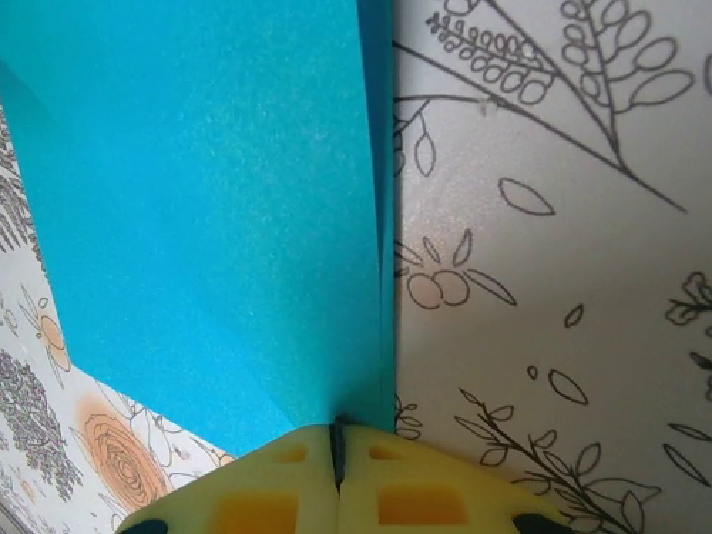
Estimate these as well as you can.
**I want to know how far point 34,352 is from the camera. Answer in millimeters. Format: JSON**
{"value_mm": 161}

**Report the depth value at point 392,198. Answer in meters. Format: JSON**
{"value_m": 0.070}

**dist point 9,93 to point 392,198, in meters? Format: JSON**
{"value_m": 0.091}

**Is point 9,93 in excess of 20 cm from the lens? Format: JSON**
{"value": false}

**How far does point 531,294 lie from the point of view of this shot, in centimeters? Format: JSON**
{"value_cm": 6.5}

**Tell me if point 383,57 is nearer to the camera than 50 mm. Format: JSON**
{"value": false}

